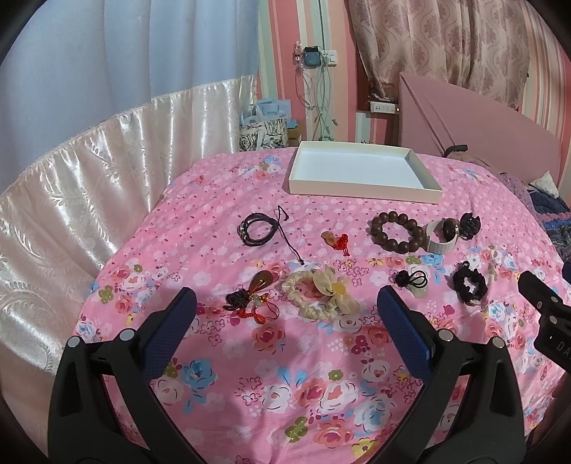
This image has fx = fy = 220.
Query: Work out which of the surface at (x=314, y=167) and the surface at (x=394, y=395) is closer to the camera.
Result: the surface at (x=394, y=395)
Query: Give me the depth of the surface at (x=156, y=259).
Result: about 323 mm
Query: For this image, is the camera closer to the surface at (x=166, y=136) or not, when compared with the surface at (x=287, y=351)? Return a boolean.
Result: false
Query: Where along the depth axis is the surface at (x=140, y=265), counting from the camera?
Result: about 307 mm
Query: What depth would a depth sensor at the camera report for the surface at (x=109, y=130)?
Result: about 274 mm
